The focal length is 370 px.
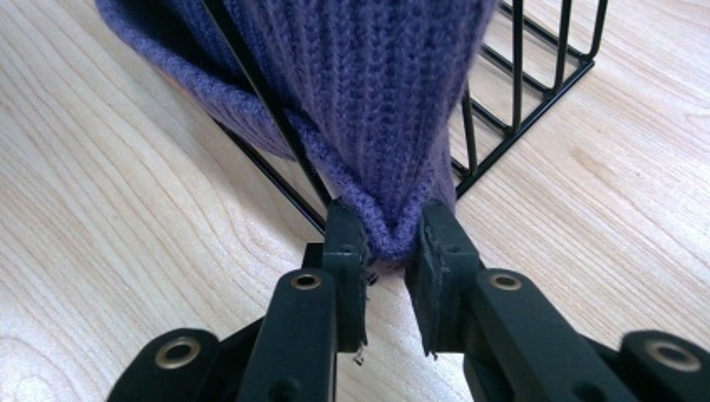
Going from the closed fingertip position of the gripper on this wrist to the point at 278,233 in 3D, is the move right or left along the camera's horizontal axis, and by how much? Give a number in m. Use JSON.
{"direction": "left", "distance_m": 0.041}

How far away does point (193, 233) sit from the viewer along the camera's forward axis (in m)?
0.154

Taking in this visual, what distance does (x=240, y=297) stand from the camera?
0.473 ft

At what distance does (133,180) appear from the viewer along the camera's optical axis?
0.536ft

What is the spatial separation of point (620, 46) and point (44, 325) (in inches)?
11.63

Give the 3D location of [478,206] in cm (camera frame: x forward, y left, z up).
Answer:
(15.8, -5.4, -0.3)

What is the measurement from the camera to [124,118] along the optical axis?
0.176 m

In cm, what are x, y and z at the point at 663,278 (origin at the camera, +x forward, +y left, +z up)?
(14.6, -12.5, -3.2)

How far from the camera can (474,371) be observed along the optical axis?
67 mm

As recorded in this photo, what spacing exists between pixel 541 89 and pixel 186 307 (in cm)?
18.9

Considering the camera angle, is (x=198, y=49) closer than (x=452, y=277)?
No

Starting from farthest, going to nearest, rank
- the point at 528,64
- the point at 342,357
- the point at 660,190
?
the point at 528,64 → the point at 660,190 → the point at 342,357

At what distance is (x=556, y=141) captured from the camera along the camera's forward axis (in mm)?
169

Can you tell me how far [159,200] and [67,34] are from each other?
4.68 inches

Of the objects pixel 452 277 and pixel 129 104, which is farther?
pixel 129 104

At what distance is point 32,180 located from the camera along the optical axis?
0.538ft

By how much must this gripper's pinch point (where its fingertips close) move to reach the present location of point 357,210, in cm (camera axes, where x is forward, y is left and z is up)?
(-2.7, 0.8, 0.4)

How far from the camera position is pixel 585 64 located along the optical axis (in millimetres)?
181

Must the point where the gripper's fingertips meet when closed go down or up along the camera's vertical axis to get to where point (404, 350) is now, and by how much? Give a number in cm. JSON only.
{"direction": "down", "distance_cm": 5.0}

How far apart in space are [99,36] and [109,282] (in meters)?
0.137

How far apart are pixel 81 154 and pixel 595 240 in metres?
0.232

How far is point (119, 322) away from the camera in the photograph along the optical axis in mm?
141

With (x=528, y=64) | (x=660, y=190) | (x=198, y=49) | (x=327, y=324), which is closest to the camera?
(x=327, y=324)

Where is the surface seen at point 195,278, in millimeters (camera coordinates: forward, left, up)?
(147, 65, -32)

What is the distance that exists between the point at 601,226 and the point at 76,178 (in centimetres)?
23.3

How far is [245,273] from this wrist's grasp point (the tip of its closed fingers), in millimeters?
68

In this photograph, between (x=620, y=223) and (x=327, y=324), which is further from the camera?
(x=620, y=223)
